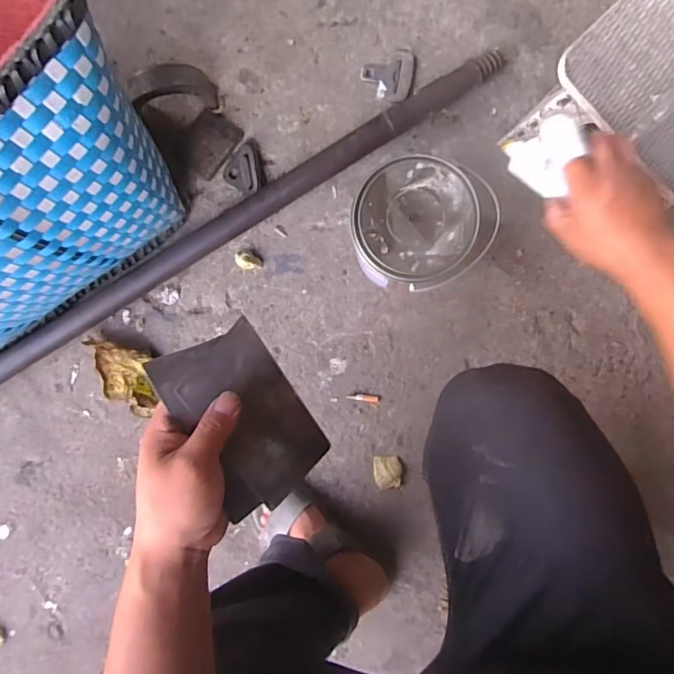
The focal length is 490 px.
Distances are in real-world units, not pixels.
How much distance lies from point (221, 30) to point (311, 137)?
22.4 centimetres

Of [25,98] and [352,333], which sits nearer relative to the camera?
[25,98]

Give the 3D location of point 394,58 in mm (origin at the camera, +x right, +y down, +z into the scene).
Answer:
(88, -425, 752)

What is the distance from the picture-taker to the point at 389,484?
2.482ft

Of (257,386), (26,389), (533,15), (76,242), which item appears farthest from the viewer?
(26,389)

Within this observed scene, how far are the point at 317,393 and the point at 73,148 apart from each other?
0.455 metres

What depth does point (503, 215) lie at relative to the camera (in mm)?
738

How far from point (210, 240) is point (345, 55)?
13.94 inches

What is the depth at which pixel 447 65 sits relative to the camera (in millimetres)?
748

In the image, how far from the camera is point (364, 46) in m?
0.758

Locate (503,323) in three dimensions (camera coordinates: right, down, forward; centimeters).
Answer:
(25.4, -2.1, 75.2)

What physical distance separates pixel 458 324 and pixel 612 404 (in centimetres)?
26.5

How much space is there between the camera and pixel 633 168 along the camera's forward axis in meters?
0.413

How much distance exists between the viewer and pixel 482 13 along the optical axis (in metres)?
0.744

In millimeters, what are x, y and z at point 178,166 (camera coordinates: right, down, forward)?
(-257, -277, 799)

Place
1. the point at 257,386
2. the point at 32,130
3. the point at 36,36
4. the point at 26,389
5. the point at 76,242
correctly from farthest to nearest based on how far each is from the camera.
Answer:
1. the point at 26,389
2. the point at 76,242
3. the point at 32,130
4. the point at 36,36
5. the point at 257,386

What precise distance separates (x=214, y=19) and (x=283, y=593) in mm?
838

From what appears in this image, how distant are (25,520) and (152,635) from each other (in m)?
0.657

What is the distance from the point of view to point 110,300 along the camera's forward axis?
2.628 ft

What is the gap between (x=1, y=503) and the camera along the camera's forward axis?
823 mm

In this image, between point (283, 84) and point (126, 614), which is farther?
point (283, 84)

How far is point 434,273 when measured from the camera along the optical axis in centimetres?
60.3

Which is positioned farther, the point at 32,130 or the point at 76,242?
the point at 76,242
